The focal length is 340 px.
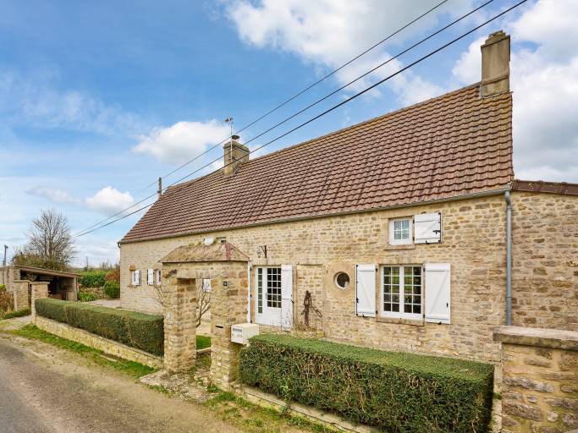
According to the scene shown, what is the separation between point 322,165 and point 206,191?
6978 millimetres

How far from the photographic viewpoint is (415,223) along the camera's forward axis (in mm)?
8342

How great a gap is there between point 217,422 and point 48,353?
26.8 ft

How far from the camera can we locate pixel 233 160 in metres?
17.1

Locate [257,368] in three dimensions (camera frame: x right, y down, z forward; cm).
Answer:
(-58, 282, 629)

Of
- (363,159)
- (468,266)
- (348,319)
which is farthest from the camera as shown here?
(363,159)

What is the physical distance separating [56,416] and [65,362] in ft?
13.6

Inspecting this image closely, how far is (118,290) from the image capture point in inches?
1043

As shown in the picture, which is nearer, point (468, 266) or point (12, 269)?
point (468, 266)

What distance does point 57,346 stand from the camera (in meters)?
11.4

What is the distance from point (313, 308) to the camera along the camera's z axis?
10.1 m

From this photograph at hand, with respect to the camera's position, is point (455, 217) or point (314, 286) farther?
point (314, 286)

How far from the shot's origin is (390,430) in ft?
15.3

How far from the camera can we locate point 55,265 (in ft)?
98.4

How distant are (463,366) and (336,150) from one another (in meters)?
9.07

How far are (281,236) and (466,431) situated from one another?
770 cm

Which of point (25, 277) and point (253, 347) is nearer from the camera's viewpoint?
point (253, 347)

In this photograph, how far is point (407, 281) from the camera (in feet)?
28.1

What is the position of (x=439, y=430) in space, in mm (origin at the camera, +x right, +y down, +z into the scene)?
(1827, 2595, 4148)

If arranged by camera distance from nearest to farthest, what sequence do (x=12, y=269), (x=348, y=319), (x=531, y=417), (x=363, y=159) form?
1. (x=531, y=417)
2. (x=348, y=319)
3. (x=363, y=159)
4. (x=12, y=269)

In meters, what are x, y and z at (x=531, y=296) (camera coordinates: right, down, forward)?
(4.89, 1.61, 6.91)

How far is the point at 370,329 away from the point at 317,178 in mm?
5188

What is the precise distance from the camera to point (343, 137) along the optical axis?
42.0ft
